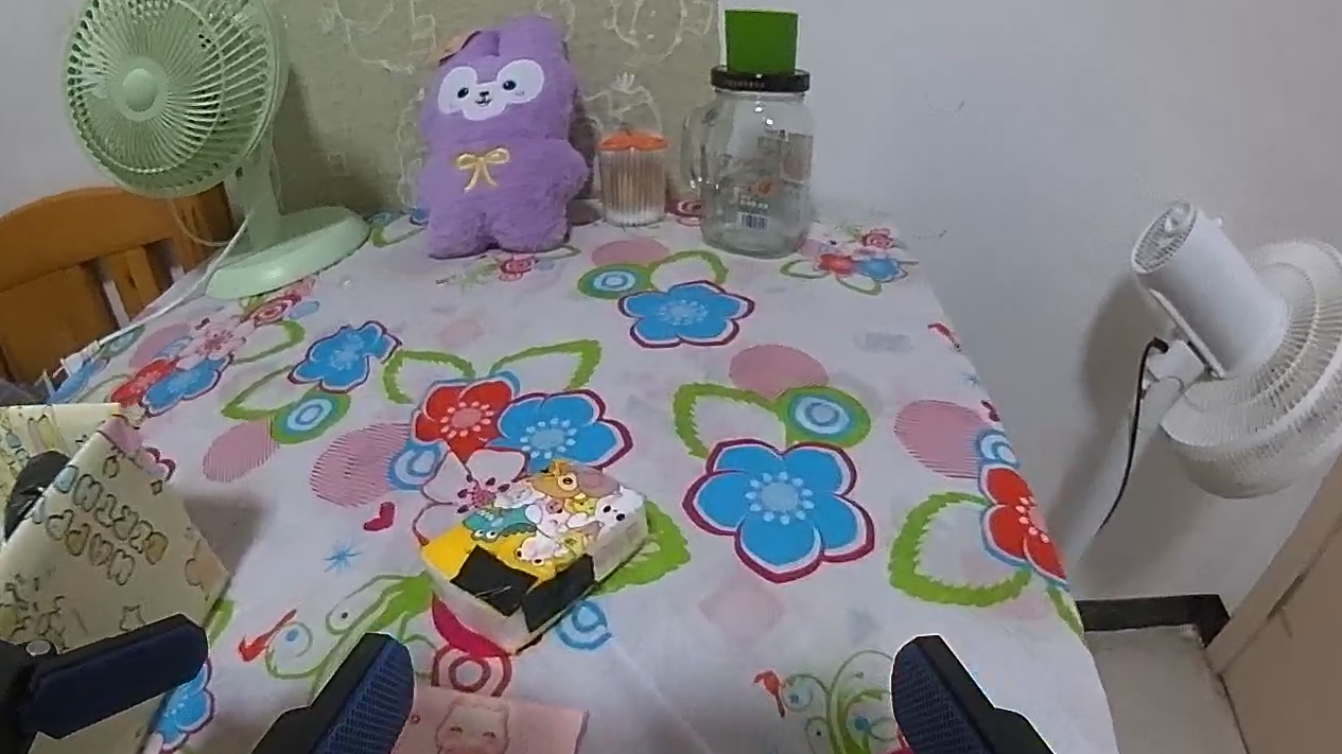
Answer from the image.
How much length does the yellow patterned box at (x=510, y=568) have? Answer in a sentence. The span of the yellow patterned box at (x=510, y=568) along its longest direction is 3.1 inches.
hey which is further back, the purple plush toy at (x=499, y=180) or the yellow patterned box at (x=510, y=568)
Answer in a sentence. Depth comparison of the purple plush toy at (x=499, y=180) and the yellow patterned box at (x=510, y=568): the farther is the purple plush toy.
